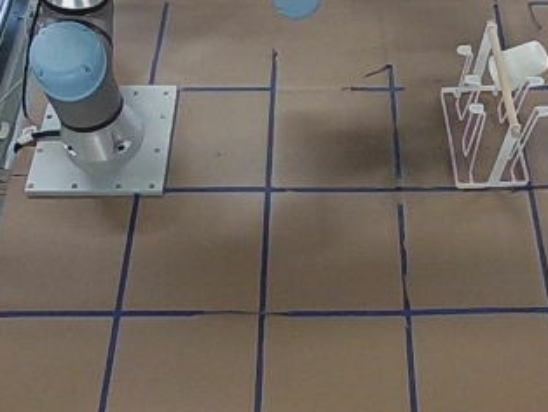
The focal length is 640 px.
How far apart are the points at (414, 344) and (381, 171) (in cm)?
33.5
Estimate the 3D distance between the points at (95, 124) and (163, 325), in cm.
36.9
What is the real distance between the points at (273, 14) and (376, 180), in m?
0.477
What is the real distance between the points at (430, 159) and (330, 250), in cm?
26.7
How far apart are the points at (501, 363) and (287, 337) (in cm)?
34.2
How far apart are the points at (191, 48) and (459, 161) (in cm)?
60.8
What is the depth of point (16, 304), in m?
1.067
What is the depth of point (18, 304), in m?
1.067
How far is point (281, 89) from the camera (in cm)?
129.9
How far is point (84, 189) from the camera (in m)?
1.178
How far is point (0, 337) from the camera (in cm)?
104.1
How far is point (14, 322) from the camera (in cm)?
105.6
